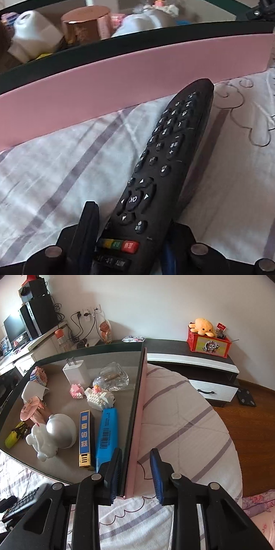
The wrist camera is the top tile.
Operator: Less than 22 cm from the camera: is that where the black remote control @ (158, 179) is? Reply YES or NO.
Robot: YES
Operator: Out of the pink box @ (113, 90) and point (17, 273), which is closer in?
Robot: point (17, 273)
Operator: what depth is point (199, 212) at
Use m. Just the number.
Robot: 0.118
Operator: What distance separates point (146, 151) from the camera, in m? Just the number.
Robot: 0.123
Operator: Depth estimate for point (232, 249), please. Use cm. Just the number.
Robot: 10.3
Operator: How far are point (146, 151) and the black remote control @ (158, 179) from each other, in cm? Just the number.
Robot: 2.3
